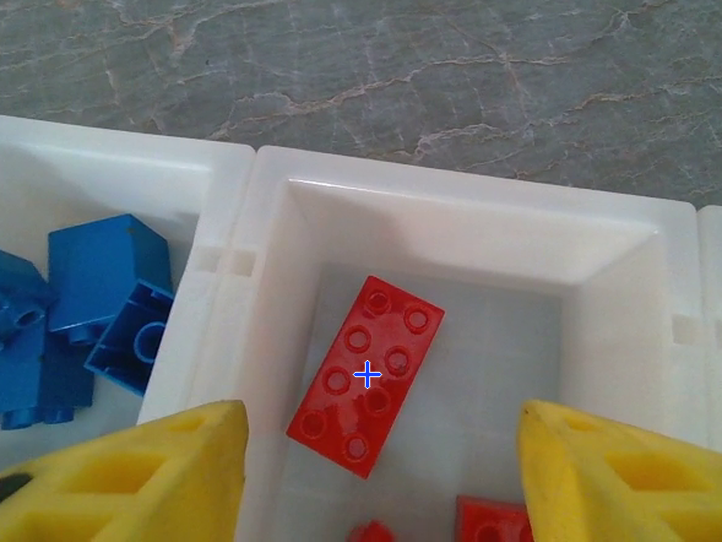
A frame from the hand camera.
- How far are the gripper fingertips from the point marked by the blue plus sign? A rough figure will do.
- Roughly 74 mm.
